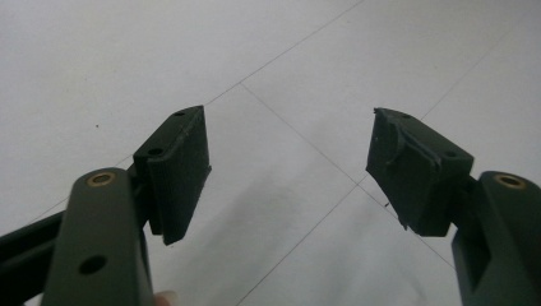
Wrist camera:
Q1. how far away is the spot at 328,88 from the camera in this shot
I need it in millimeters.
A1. The estimated depth of the spot at 328,88 from the camera is 167 mm.

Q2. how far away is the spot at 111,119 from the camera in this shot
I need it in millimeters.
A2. The estimated depth of the spot at 111,119 from the camera is 160 mm.

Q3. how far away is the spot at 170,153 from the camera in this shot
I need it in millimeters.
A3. The estimated depth of the spot at 170,153 from the camera is 78 mm.

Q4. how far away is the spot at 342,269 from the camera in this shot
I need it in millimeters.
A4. The estimated depth of the spot at 342,269 from the camera is 119 mm.

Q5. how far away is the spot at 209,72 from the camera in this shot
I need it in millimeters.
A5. The estimated depth of the spot at 209,72 from the camera is 176 mm.

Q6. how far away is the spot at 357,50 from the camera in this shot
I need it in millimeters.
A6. The estimated depth of the spot at 357,50 from the camera is 183 mm.

